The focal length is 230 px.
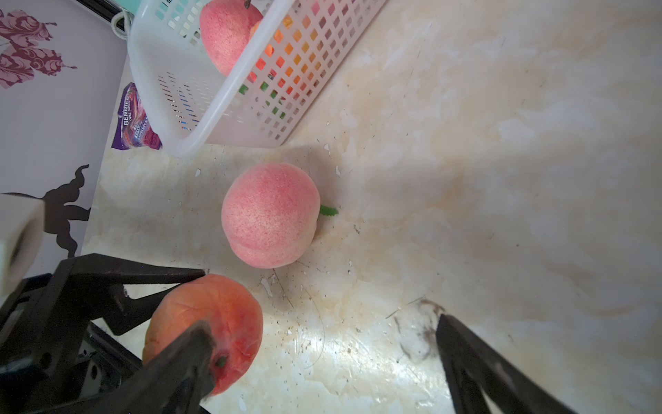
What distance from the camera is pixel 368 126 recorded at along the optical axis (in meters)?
0.216

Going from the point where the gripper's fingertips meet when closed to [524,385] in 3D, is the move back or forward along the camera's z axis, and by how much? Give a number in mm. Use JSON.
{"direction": "back", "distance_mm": 37}

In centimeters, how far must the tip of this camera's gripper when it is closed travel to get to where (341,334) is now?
11.6

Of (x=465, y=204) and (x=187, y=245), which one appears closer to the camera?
(x=465, y=204)

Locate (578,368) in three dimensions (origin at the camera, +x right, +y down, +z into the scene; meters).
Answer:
(0.139, 0.086, 0.127)

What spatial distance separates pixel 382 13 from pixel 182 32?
0.261 meters

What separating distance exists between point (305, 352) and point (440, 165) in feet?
0.622

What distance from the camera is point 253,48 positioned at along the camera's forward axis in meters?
0.148

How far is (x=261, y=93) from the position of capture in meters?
0.186

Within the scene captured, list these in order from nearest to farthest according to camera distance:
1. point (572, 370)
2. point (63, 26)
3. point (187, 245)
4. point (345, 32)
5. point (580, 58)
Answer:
point (572, 370), point (580, 58), point (345, 32), point (187, 245), point (63, 26)

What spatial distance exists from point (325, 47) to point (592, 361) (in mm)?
263

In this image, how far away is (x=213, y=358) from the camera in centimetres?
14.2

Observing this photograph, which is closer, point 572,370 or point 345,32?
point 572,370

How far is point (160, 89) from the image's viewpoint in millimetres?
236

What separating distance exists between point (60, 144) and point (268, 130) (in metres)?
0.687

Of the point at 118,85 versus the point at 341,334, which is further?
the point at 118,85

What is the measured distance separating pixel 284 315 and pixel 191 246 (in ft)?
0.600

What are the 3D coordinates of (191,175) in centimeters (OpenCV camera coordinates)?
(-20.4, -3.6, 35.7)

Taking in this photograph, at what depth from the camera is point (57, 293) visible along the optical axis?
13.8 centimetres

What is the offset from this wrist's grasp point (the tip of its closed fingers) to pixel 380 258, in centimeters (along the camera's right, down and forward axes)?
(4.6, -0.6, 9.6)

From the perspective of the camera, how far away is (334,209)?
0.219 m

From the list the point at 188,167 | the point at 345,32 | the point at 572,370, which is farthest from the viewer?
the point at 188,167

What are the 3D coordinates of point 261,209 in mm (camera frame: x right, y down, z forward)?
(-43, 6, 161)

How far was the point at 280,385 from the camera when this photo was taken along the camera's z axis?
8.52 inches

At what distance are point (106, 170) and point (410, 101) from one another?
27.16 inches

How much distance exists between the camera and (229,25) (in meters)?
0.235

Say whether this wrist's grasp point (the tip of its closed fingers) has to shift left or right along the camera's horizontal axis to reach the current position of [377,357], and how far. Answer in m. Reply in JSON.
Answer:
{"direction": "right", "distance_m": 0.041}
